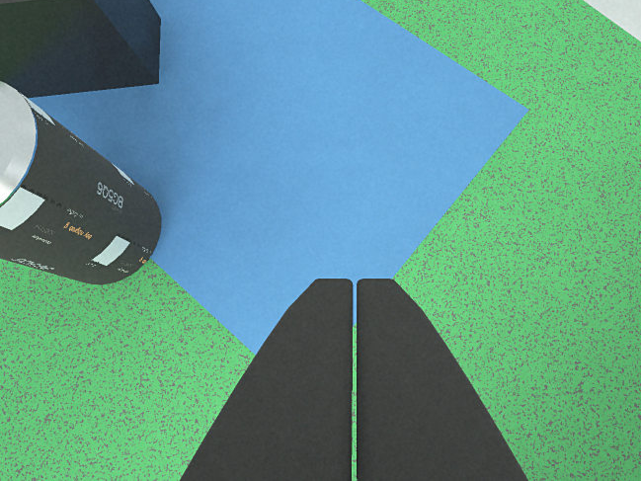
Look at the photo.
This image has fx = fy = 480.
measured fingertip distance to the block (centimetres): 26.0
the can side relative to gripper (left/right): left
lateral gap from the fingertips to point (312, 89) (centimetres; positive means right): -2.8
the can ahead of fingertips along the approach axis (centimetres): 10.7
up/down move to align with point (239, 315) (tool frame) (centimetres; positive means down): 11.4
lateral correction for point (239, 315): left
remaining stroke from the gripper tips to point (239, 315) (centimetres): 14.4
